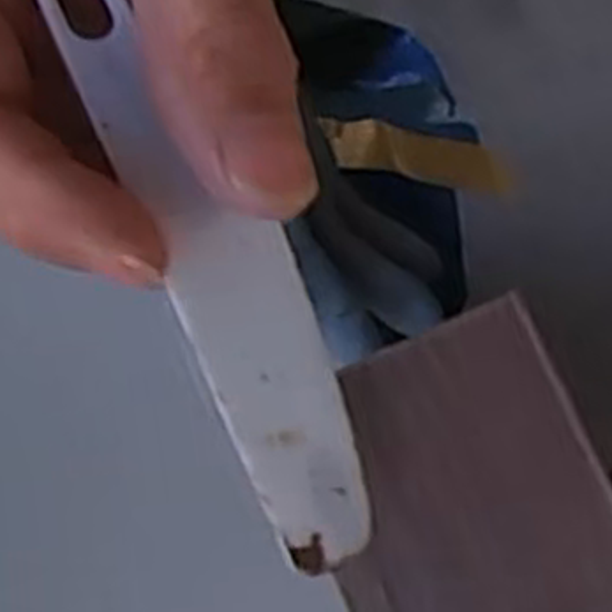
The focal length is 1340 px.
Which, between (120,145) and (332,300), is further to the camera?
(332,300)

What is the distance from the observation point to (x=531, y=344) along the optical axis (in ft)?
0.750

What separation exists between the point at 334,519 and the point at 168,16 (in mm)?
84

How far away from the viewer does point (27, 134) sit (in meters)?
0.204

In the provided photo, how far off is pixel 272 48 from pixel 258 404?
2.23 inches

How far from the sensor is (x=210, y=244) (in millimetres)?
215

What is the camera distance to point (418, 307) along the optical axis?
0.565 m

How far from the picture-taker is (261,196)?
8.04 inches

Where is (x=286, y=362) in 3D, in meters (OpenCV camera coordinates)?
(-0.003, 0.009, 0.215)

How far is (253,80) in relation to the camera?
0.688 feet

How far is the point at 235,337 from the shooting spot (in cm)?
21.3

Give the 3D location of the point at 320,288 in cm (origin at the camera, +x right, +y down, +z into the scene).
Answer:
(0.6, -0.7, 54.0)

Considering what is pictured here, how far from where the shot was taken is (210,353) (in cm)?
21.2

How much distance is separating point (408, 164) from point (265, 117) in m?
0.522

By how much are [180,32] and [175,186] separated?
25 mm

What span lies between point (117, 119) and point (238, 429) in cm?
5.4

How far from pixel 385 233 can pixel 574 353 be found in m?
0.264

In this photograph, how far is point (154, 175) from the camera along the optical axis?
21.5cm

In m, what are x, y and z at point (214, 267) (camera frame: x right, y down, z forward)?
(-0.015, -0.006, 0.215)
